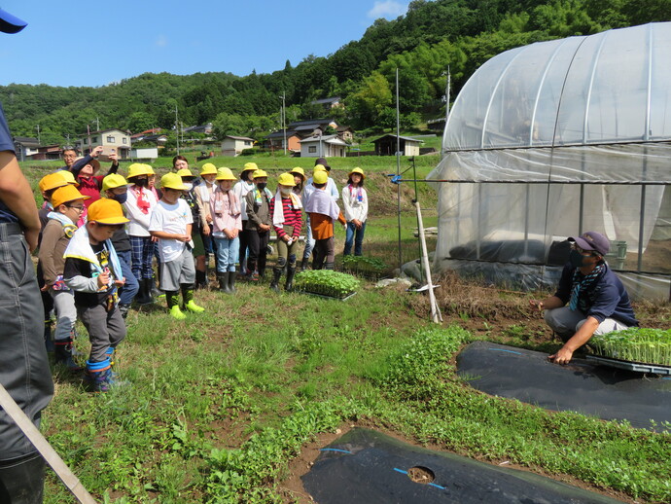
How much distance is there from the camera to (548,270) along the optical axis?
24.0ft

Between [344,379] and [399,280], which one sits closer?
[344,379]

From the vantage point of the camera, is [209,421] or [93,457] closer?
[93,457]

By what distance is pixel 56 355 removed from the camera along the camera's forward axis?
176 inches

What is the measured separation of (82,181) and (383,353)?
4643mm

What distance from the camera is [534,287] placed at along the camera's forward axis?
7402 millimetres

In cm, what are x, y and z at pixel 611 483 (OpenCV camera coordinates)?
(189, 159, 299)

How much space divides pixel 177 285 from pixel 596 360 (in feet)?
16.5

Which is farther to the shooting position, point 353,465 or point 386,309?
point 386,309

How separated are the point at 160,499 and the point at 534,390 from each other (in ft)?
10.9

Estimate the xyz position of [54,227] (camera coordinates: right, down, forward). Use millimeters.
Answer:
(-2726, -241, 4238)

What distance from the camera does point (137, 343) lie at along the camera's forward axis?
5.16m

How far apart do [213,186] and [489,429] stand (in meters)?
5.77

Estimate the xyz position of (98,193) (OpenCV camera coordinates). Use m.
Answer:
(-3.42, -0.85, 6.29)

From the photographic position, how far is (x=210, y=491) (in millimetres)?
2840

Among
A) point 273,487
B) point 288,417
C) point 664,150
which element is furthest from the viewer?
point 664,150

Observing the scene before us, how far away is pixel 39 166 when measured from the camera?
72.5 ft

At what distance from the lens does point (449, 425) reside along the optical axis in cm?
367

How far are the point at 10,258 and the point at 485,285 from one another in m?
7.16

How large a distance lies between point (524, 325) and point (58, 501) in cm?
562

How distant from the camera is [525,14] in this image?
71.9 m

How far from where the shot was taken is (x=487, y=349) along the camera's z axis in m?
5.00

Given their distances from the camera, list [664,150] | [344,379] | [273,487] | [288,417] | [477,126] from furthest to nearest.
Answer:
[477,126] > [664,150] > [344,379] > [288,417] > [273,487]
